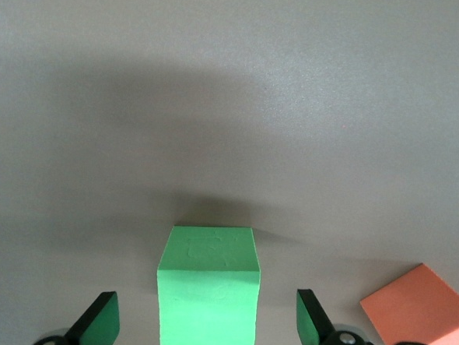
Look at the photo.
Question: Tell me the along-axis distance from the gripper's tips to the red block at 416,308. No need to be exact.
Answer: Approximately 5 centimetres

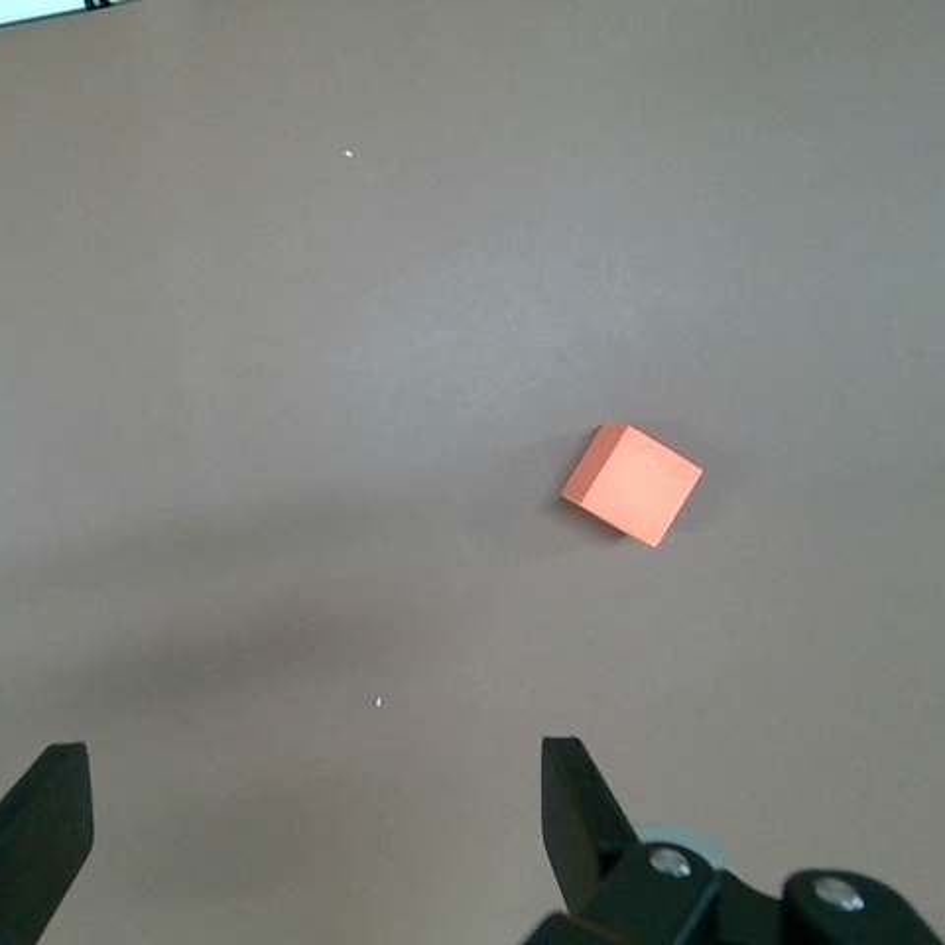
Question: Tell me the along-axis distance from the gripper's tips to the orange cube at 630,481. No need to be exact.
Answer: Approximately 34 centimetres

